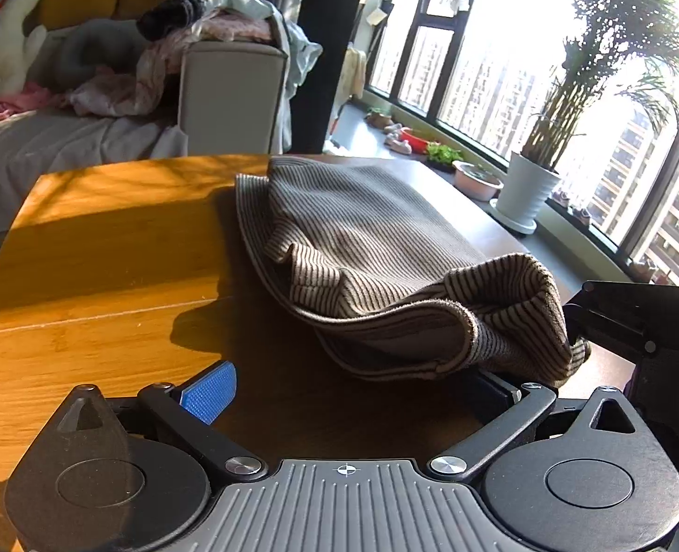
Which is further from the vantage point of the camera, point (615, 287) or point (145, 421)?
point (615, 287)

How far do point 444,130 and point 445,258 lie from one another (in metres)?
2.819

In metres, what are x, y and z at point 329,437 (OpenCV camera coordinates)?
(-0.006, 0.088, 0.178)

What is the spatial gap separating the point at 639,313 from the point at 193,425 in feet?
0.718

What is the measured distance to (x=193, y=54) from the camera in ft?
1.995

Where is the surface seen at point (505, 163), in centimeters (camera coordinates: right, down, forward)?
(121.1, -82.4, 225.2)

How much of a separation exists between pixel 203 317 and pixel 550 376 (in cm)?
21.7

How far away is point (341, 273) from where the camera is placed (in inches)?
8.17

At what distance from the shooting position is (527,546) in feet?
0.114

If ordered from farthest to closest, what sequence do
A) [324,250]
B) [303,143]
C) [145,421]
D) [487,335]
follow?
[303,143]
[324,250]
[487,335]
[145,421]

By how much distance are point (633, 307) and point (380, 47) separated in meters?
4.255

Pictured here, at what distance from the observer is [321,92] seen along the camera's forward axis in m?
1.294

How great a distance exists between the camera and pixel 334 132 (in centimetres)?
257.8

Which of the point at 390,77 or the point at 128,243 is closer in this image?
the point at 128,243

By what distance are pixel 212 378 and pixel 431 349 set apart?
3.73 inches

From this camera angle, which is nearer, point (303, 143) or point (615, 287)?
point (615, 287)

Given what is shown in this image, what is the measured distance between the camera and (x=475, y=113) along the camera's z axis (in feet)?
8.166

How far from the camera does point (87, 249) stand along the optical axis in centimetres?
24.3

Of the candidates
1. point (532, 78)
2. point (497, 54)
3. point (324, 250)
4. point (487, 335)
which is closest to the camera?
point (487, 335)

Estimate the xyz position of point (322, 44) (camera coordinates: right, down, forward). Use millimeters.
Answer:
(-70, -897, 1138)

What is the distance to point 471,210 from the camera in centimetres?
47.9

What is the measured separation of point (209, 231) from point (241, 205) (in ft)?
0.125

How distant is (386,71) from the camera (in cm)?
341.4
